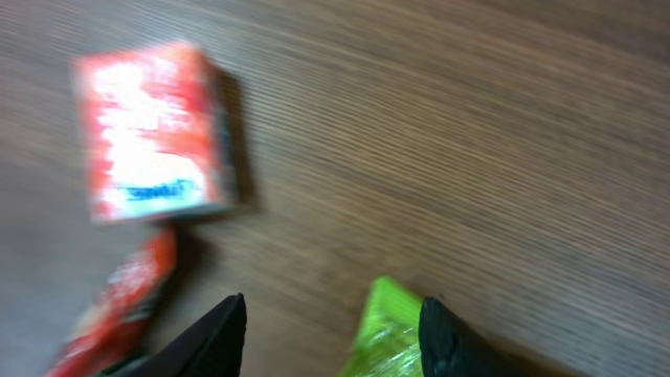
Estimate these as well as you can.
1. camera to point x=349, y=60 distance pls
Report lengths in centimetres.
About 16.5 cm.
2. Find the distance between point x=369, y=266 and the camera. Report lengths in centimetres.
It's roughly 15.7 cm from the lens.
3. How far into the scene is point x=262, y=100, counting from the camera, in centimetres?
16.8 cm or so.
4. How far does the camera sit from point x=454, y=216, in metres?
It's about 0.155 m away.
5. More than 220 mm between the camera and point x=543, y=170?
No
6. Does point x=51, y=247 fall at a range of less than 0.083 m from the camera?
No
